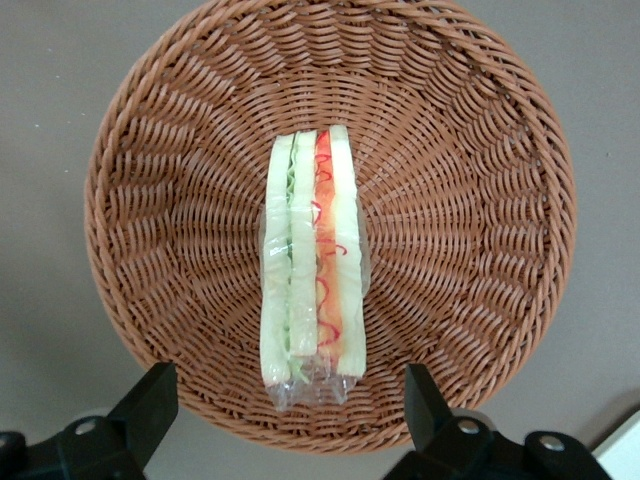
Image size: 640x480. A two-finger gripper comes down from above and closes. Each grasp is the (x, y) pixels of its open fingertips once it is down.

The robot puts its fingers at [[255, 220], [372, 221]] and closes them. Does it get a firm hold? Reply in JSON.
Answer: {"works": true}

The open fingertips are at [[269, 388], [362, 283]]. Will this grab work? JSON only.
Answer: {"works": false, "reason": "slips"}

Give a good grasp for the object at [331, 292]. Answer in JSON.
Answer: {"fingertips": [[246, 252], [381, 250]]}

